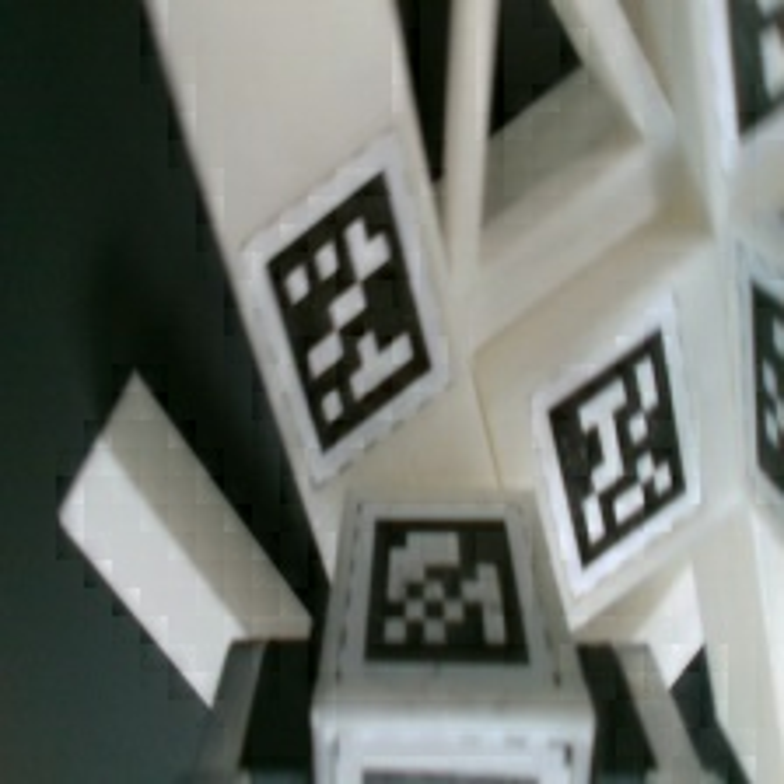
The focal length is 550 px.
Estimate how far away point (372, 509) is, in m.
0.077
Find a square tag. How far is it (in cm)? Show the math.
Position in the image: (348, 299)
Edges: (261, 328), (429, 292)
Span in pixels = sqrt((429 - 261)**2 + (328 - 292)**2) = 172 px
True span ~ 2.5 cm
Depth = focal length * true span / span in pixels = 550 * 2.5 / 172 = 8.0 cm
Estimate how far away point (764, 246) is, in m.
0.079
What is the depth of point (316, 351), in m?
0.084
